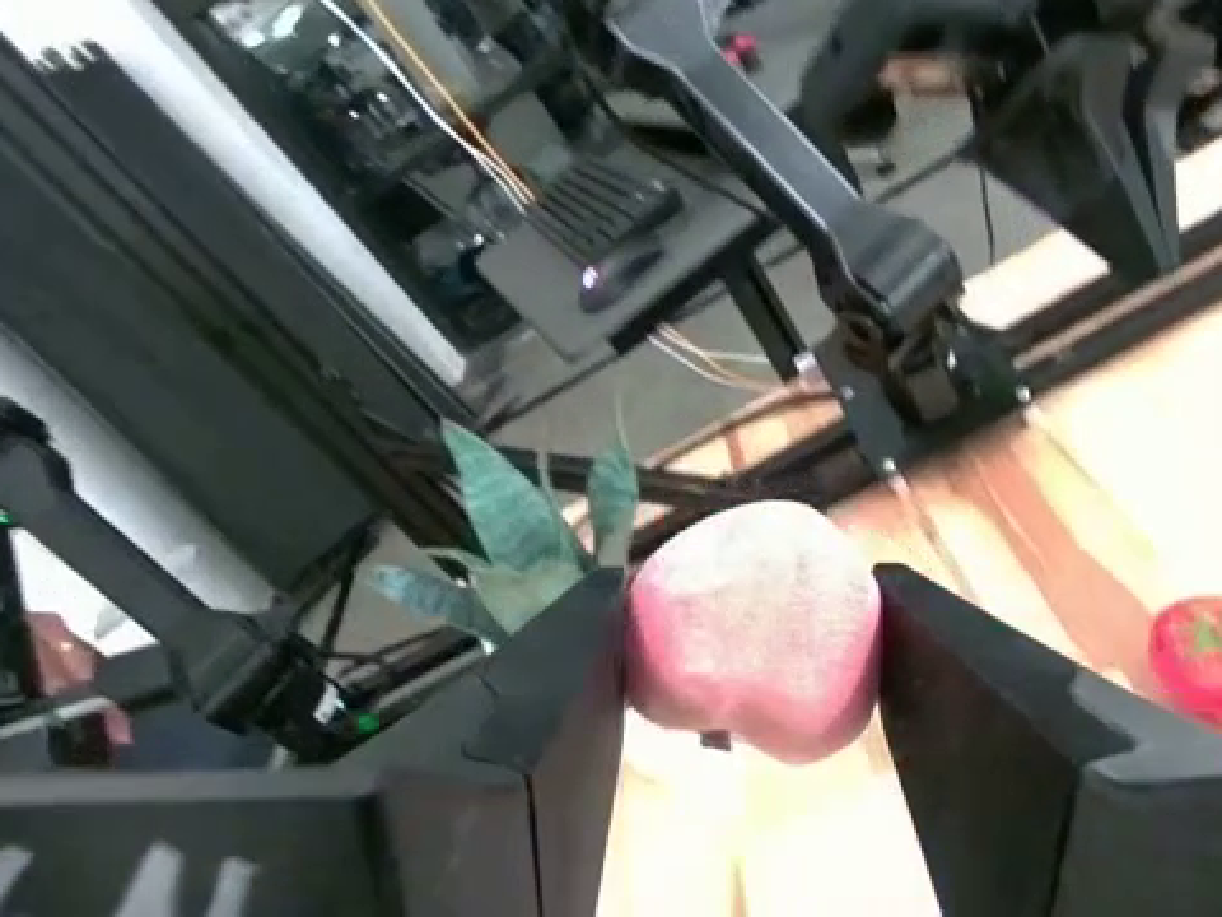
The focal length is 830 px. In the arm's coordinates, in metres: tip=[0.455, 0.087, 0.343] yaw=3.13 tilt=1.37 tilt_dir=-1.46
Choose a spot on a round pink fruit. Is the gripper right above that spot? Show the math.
Round pink fruit: pixel (757, 625)
Spot straight below the gripper: (760, 600)
Offset right in the image ≈ 0.003 m
Offset up in the image ≈ -0.012 m
Image right, in the arm's axes = (cos(yaw), sin(yaw)) = (cos(3.13), sin(3.13)) = (-1.000, 0.012)
Image up, in the arm's axes = (-sin(yaw), cos(yaw)) = (-0.012, -1.000)
Move = offset right × image right + offset up × image up = 0.003 × (-1.000, 0.012) + (-0.012) × (-0.012, -1.000) = (-0.003, 0.012) m
Target = tip + move = (0.455, 0.087) + (-0.003, 0.012) = (0.452, 0.099) m
Distance to move = √((-0.003)² + 0.012²) = 0.012 m
Lined up (within 0.02 m)? 0.012 < 0.02, so yes
